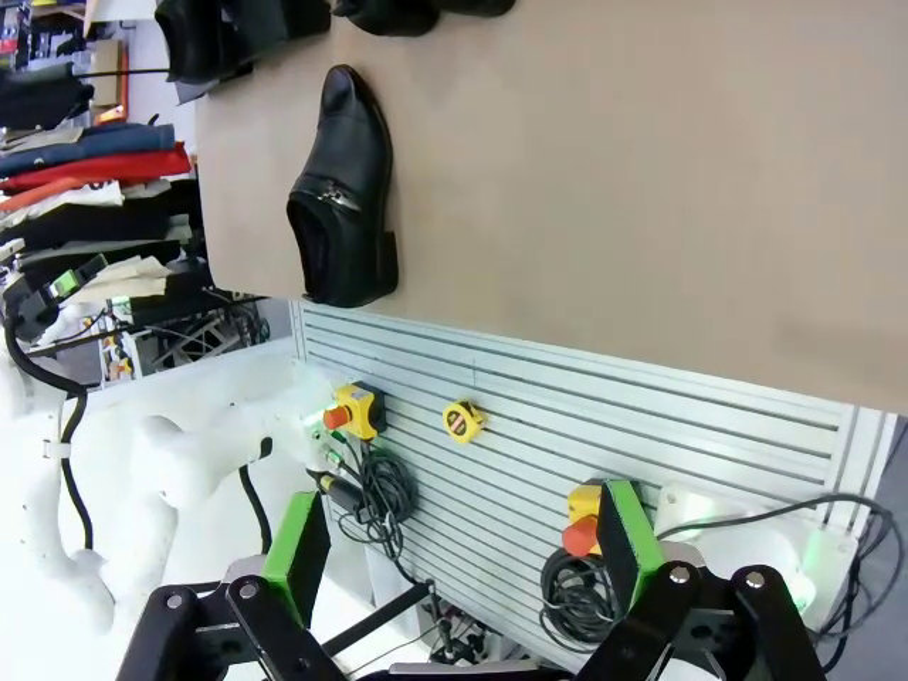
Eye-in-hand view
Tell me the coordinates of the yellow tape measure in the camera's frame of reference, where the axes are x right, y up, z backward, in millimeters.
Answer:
[18, -101, -737]
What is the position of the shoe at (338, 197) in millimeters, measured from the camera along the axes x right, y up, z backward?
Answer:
[-116, 153, -499]
